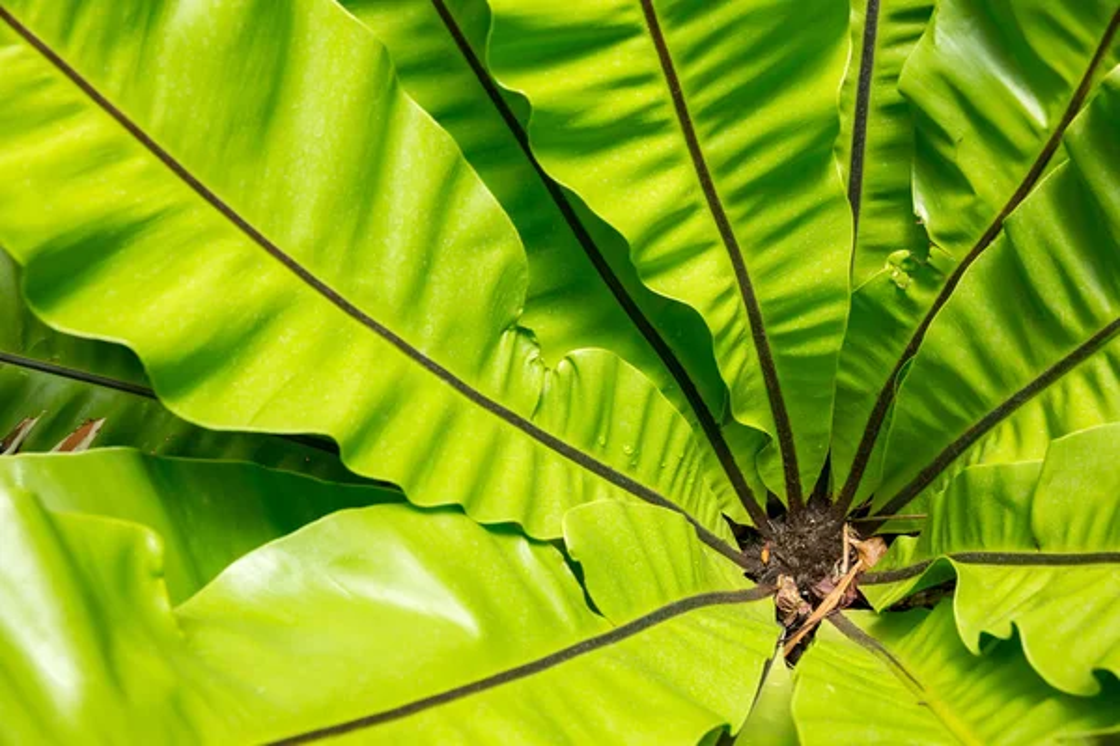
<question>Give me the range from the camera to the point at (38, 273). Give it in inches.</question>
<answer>Maybe 26.9 in.</answer>
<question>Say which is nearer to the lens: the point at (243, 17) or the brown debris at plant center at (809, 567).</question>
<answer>The point at (243, 17), it seems.</answer>
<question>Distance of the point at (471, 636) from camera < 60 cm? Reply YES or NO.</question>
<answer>NO</answer>
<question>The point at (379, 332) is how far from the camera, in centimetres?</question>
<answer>Approximately 75.5 cm.</answer>
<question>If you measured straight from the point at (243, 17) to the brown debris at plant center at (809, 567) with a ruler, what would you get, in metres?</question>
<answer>roughly 0.471 m</answer>
